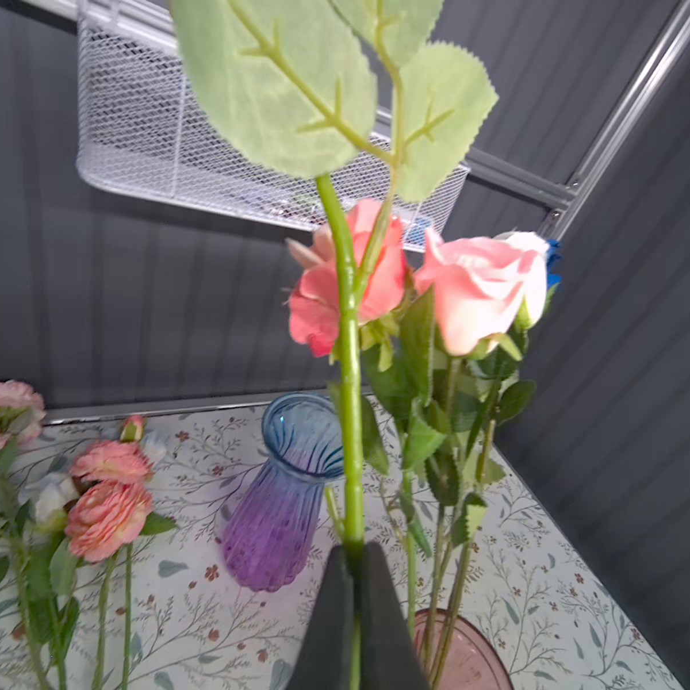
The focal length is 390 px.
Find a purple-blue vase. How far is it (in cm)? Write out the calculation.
Location: (274, 521)
Opposite edges: (253, 590), (319, 395)
Size in pixels = √((319 − 253)² + (590 − 395)²) = 206 px
Actual size ≈ 22.4 cm
Distance = focal length × actual size / size in pixels = 390 × 22.4 / 206 = 42.4 cm
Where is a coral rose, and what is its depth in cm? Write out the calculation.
Location: (109, 513)
Opposite edges: (85, 493), (127, 542)
Size in pixels = √((127 − 85)² + (542 − 493)²) = 65 px
Actual size ≈ 6.5 cm
Distance = focal length × actual size / size in pixels = 390 × 6.5 / 65 = 39.0 cm
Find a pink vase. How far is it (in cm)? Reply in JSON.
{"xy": [474, 664], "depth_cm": 29.1}
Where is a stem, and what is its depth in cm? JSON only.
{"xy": [129, 624], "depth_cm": 39.1}
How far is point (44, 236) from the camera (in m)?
0.426
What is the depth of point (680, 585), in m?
0.624
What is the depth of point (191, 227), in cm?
48.9
